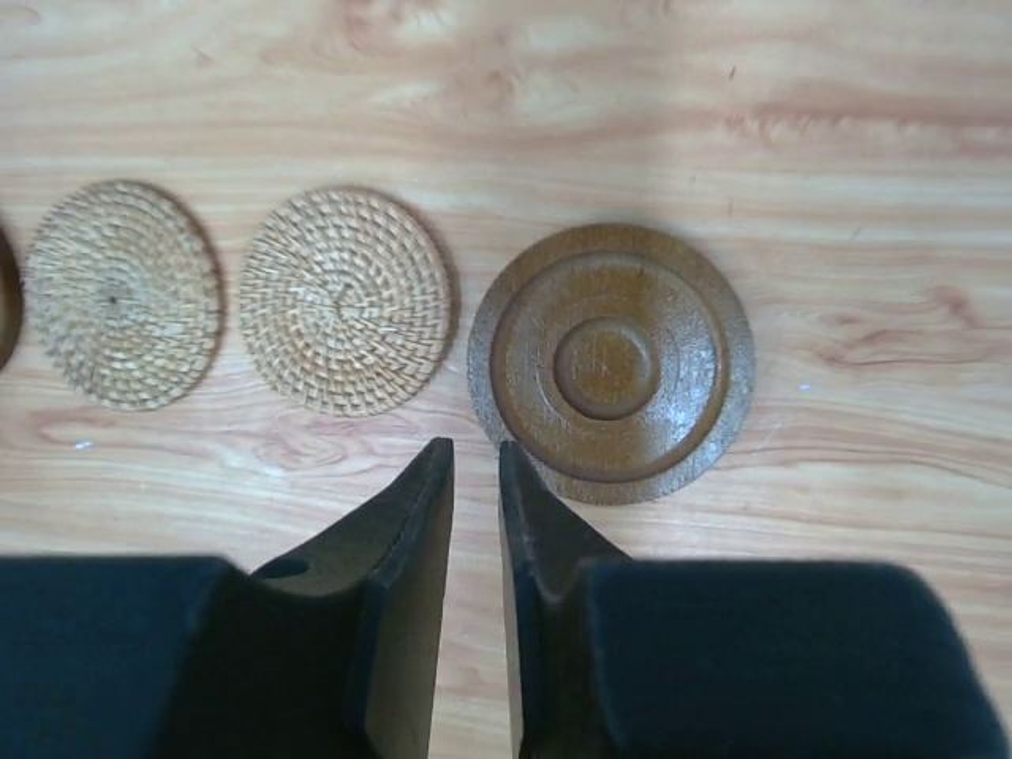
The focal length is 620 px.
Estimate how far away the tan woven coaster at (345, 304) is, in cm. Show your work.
True size ≈ 9.5 cm
Edges: (346, 190), (346, 416)
Size in the image = 416 − 190 = 226 px
Depth = focal length × true size ÷ size in the image = 620 × 9.5 ÷ 226 = 26.1 cm
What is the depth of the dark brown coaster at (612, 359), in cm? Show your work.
True size ≈ 10.9 cm
Edges: (502, 272), (724, 450)
Size in the image = √((724 − 502)² + (450 − 272)²) = 285 px
Depth = focal length × true size ÷ size in the image = 620 × 10.9 ÷ 285 = 23.7 cm
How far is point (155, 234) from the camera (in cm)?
27.6
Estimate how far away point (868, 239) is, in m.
0.22
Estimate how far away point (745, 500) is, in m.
0.24
